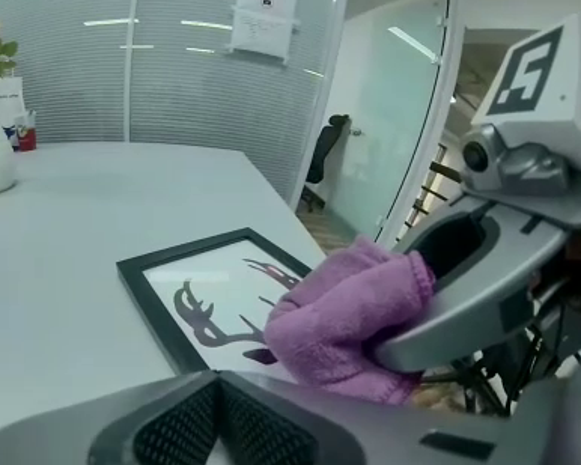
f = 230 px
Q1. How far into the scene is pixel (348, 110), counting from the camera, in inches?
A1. Around 98 inches

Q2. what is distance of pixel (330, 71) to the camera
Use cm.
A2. Around 127 centimetres

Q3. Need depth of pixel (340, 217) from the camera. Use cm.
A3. Around 245 centimetres

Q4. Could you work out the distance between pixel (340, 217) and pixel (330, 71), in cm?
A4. Around 144 centimetres

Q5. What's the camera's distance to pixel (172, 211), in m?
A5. Around 0.28 metres

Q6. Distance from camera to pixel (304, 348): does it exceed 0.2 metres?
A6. No

